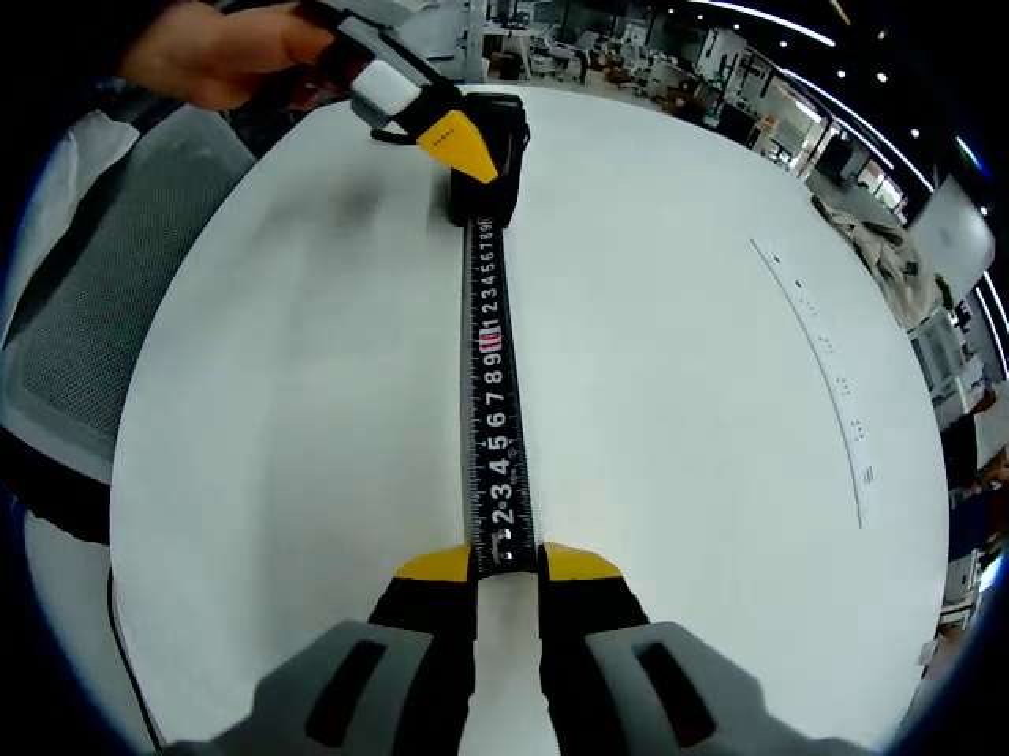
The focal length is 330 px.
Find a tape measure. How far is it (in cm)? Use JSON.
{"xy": [502, 531], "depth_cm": 11.4}
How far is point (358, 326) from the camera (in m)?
0.168
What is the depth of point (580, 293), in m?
0.191
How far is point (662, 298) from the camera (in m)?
0.198
